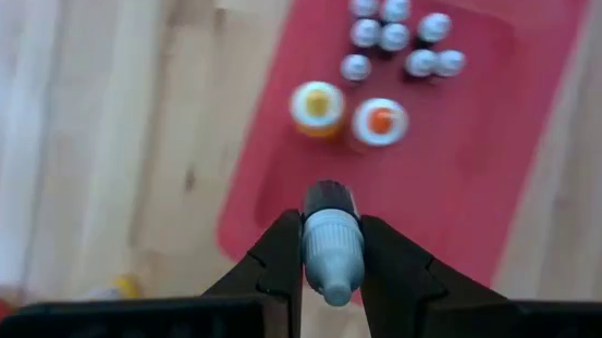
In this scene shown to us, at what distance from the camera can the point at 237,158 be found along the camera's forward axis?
1.089 ft

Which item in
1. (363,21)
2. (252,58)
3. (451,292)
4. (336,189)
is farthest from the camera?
(252,58)

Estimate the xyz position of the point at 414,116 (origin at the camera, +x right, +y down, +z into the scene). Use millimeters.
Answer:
(101, -47, 315)

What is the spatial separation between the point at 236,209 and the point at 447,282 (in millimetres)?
278

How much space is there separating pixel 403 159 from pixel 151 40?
0.268 m

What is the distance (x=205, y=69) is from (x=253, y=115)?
0.067 metres

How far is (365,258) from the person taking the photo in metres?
0.089

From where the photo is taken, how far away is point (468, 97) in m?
0.315

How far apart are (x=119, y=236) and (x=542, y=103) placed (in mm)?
402

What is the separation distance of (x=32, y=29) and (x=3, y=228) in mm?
201

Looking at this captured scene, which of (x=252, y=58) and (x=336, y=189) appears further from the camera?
(x=252, y=58)

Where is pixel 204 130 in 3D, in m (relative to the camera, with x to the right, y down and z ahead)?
(-0.092, -0.036, 0.336)

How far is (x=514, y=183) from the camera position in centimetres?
30.5

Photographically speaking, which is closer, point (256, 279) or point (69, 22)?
point (256, 279)

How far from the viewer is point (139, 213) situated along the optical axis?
1.097ft

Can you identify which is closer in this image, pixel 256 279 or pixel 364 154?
pixel 256 279

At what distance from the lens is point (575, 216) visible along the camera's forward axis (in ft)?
1.019

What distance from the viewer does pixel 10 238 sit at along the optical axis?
340 mm

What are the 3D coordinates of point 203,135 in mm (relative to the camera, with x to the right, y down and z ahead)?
(-93, -32, 336)

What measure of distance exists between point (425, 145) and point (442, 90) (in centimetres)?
5.1

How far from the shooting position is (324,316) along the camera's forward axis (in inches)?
12.53

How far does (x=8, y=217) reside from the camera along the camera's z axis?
341 mm

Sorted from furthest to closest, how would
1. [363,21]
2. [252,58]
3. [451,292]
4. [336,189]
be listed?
[252,58]
[363,21]
[336,189]
[451,292]
